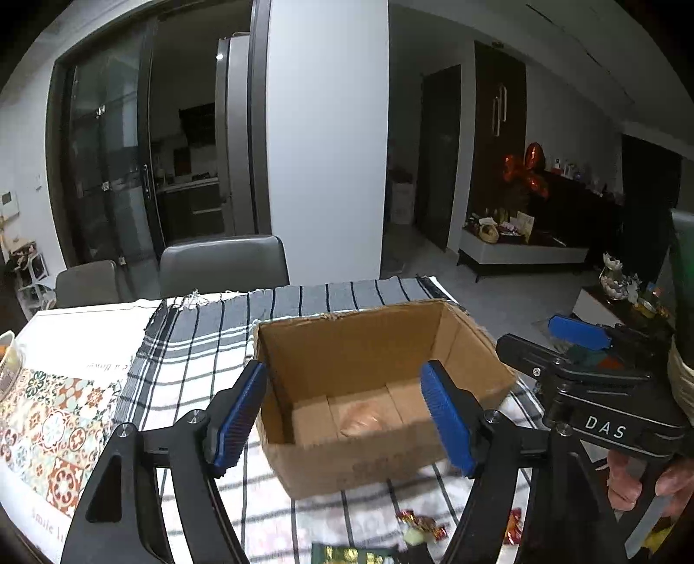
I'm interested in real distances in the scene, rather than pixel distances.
Determine the distance from the spot at (277, 105) to the spot at (394, 345). Tell me briefly. They're about 4.0 feet apart.
how far apart the spot at (302, 236) and the spot at (425, 73)
Tell me briefly. ~9.5 feet
Which of the spot at (540, 241) or the spot at (302, 236) is the shorter distance from the camera? Tell me briefly. The closer one is the spot at (302, 236).
is the spot at (425, 73) further away than 4 feet from cam
Yes or no? yes
Let me know whether the spot at (173, 221) is farther from the camera than 5 feet. Yes or no? yes
What is the depth value of the spot at (394, 345)? Tell me briefly. Close to 1.1 feet.
